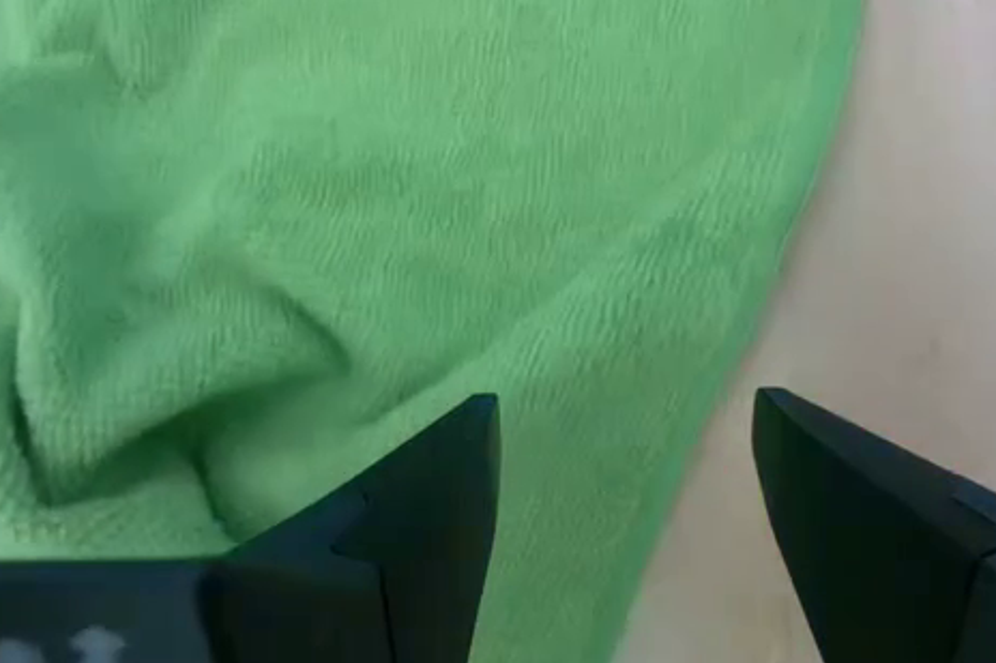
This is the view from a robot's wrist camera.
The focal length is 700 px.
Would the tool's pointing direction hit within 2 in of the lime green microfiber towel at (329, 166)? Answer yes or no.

no

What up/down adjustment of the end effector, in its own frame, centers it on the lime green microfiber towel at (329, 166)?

1.2 in up

